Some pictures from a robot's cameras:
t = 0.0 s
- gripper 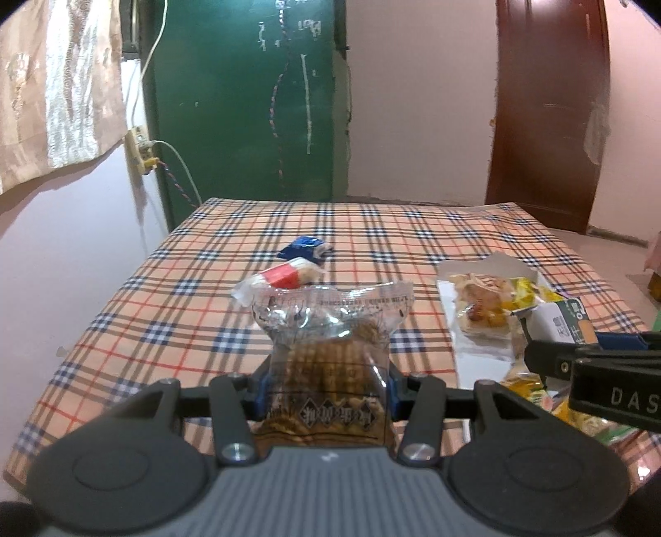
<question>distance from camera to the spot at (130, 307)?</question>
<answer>36.2cm</answer>
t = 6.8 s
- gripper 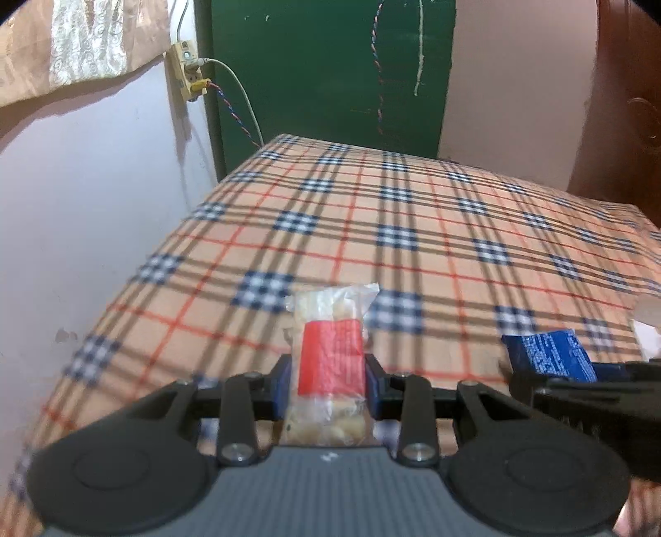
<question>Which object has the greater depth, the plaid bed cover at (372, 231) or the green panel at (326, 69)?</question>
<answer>the green panel</answer>
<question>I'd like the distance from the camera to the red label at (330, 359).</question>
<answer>13.3cm</answer>
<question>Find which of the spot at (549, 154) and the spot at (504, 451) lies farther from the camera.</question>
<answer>the spot at (549, 154)</answer>
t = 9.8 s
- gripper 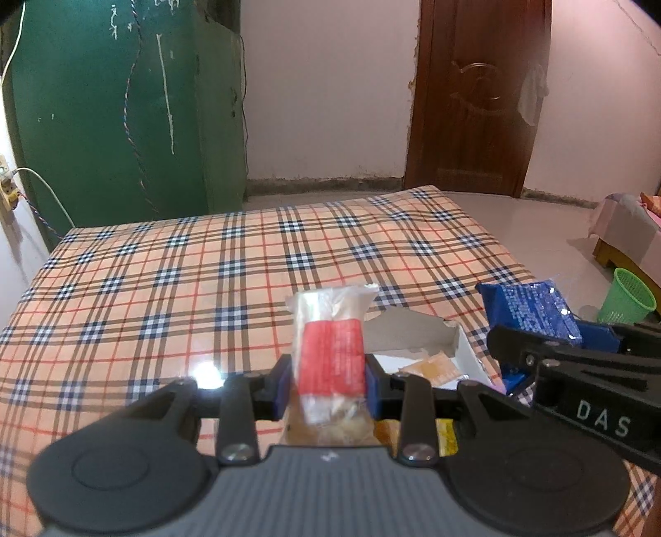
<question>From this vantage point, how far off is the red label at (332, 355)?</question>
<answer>13.7cm</answer>
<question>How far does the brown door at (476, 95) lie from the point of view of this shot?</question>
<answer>131.9cm</answer>
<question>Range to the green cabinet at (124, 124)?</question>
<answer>52.1cm</answer>
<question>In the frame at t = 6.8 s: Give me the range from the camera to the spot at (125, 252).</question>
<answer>54.6cm</answer>
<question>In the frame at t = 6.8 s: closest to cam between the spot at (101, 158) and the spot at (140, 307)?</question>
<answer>the spot at (140, 307)</answer>
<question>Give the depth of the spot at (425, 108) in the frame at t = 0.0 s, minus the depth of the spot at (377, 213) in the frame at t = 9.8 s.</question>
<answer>83.0cm</answer>
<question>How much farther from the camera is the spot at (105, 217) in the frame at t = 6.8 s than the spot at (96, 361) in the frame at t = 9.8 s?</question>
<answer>19.4cm</answer>
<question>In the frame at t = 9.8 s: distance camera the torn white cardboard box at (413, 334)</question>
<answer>30.2cm</answer>
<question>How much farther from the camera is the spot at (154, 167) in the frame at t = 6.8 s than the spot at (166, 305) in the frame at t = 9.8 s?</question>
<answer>21.9cm</answer>
